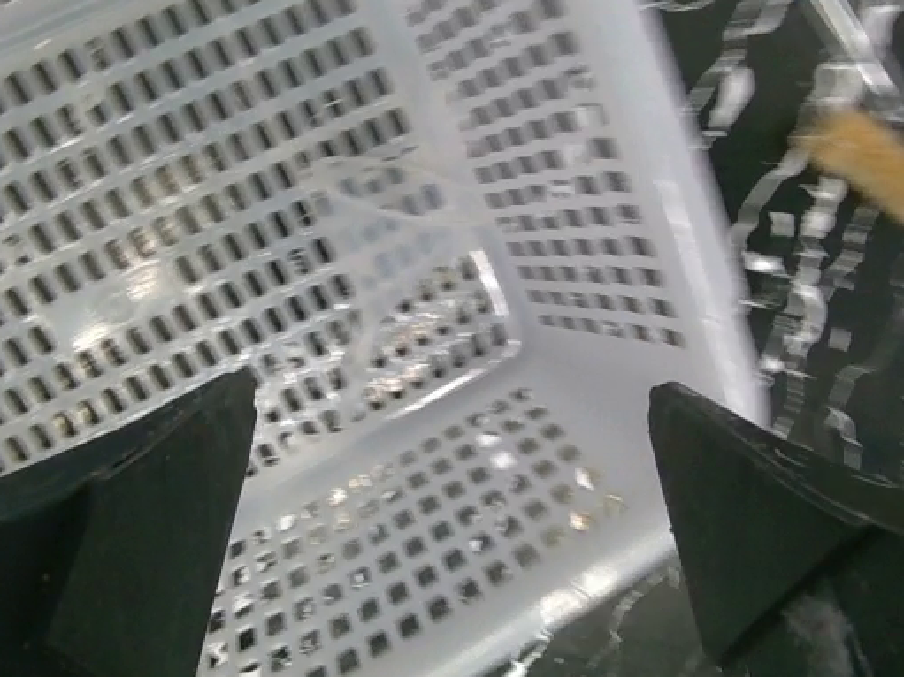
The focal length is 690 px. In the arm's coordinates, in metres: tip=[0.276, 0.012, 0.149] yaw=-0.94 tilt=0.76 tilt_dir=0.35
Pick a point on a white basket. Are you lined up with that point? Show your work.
White basket: at (137, 59)
Spot straight below the gripper: (375, 304)
Gap right in the image: about -0.083 m
Gap up in the image: about 0.089 m
Image right, in the arm's axes = (cos(yaw), sin(yaw)) = (cos(-0.94), sin(-0.94)) = (0.590, -0.808)
Image up, in the arm's axes = (-sin(yaw), cos(yaw)) = (0.808, 0.590)
Move = gap right * image right + gap up * image up = -0.083 * (0.590, -0.808) + 0.089 * (0.808, 0.590) = (0.023, 0.120) m
Goal = tip + move = (0.276, 0.012) + (0.023, 0.120) = (0.299, 0.132) m
Length of the move = sqrt(0.023^2 + 0.120^2) = 0.122 m
Lined up (within 0.02 m)? 0.122 >= 0.02, so no
